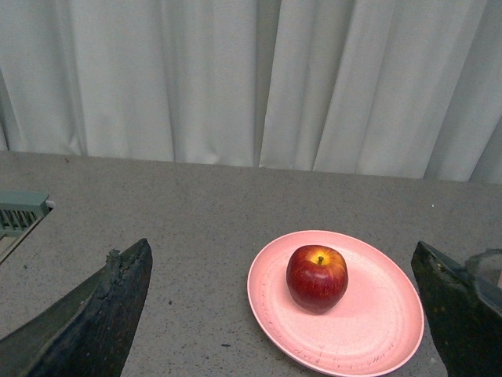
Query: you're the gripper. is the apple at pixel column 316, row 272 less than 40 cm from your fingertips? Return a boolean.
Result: true
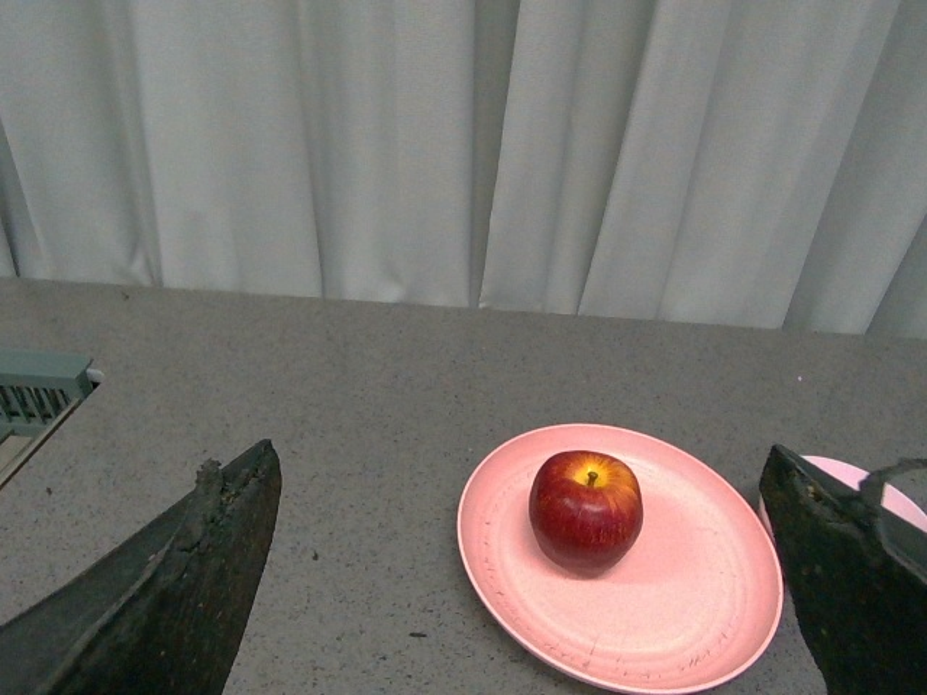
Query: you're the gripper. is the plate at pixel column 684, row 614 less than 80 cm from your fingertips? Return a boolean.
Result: true
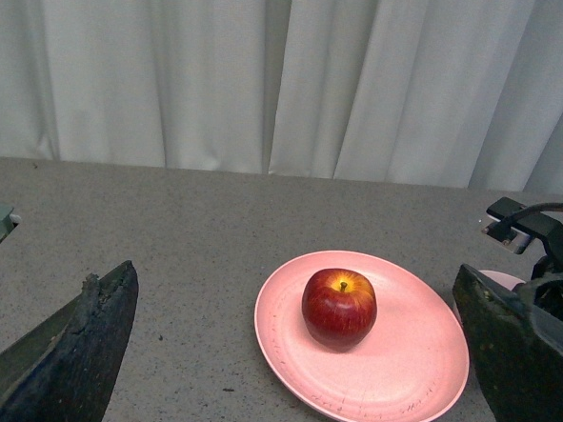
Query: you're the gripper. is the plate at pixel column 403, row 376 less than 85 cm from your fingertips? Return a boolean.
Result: true
